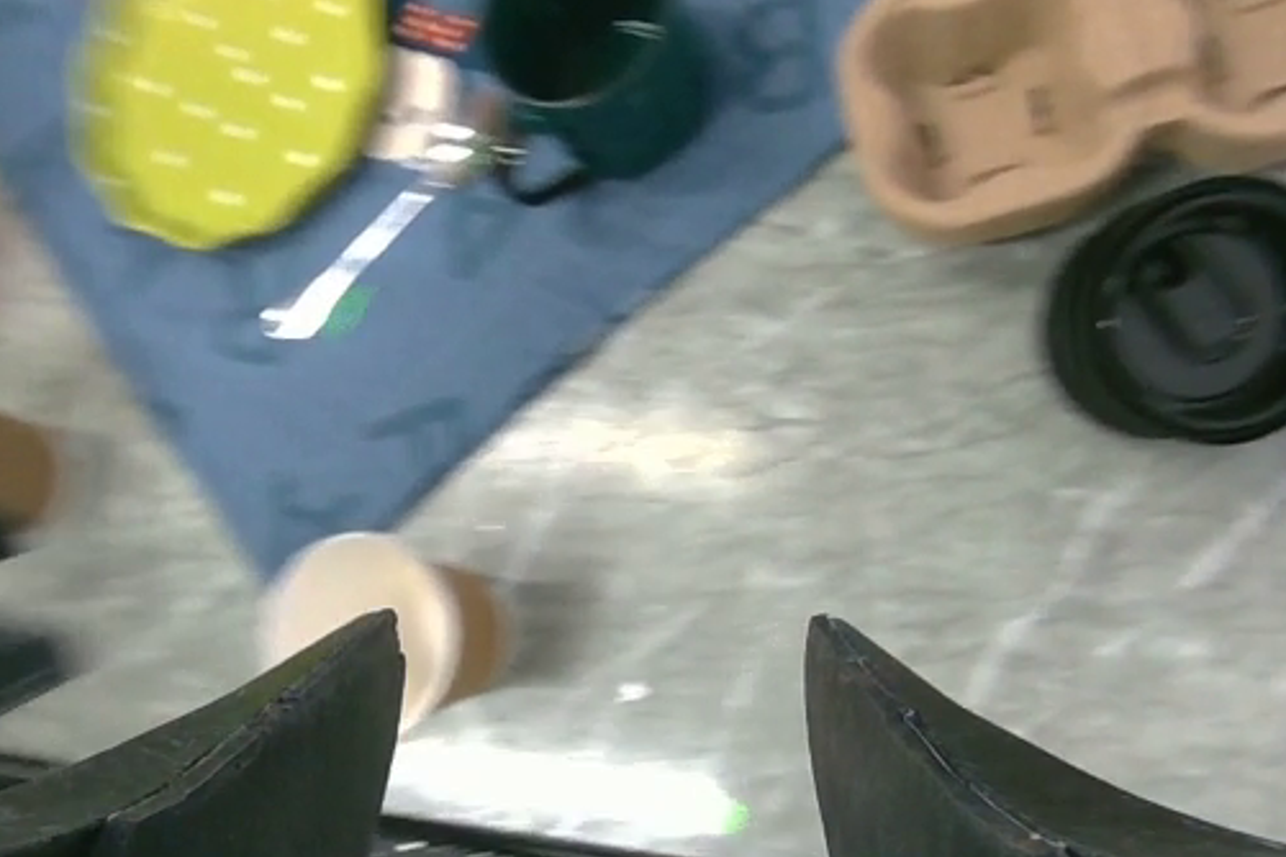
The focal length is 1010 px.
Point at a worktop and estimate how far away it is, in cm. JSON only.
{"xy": [822, 499], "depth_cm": 45.6}
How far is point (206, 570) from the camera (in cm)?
55.1
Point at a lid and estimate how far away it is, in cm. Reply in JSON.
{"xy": [1179, 268], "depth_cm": 36.2}
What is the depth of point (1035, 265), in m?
0.436
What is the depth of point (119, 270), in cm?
58.1
